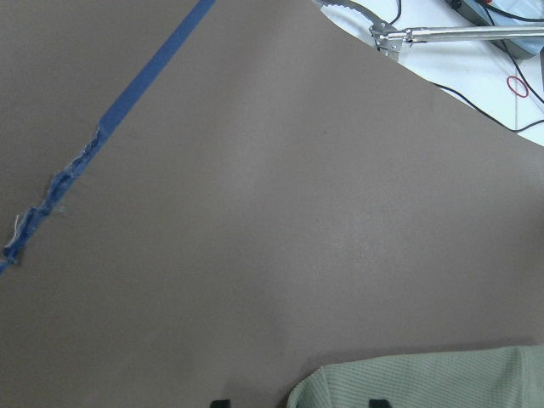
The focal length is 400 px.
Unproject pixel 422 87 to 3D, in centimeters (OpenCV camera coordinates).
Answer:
(13.1, -10.5, 34.7)

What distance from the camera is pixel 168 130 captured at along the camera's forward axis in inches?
9.34

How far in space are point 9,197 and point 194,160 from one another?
0.095 meters

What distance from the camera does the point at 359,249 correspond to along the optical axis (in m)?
0.250

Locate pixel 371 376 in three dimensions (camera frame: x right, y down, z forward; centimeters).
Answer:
(5.4, 9.3, 21.5)

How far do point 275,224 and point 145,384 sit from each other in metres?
0.108

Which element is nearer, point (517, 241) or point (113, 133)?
point (113, 133)

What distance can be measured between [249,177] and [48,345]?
135mm

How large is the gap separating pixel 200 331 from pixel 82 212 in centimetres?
8.4

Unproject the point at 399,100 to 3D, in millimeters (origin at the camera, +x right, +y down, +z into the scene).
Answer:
(106, -87, 327)

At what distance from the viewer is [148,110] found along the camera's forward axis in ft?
0.781

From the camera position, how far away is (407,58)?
1.780 ft

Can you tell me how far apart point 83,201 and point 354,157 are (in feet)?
0.579

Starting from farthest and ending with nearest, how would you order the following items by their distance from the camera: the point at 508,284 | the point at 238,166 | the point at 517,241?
the point at 517,241 → the point at 508,284 → the point at 238,166

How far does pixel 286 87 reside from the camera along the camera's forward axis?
0.287 m

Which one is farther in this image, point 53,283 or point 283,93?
point 283,93

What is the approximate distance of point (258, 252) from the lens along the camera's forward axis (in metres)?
0.225

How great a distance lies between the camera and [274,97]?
279 millimetres

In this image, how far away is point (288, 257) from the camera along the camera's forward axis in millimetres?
230

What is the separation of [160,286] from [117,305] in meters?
0.021

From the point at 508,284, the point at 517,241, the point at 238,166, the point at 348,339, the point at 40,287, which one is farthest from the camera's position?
the point at 517,241

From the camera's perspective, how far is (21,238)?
0.185m

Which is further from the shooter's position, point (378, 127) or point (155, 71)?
point (378, 127)
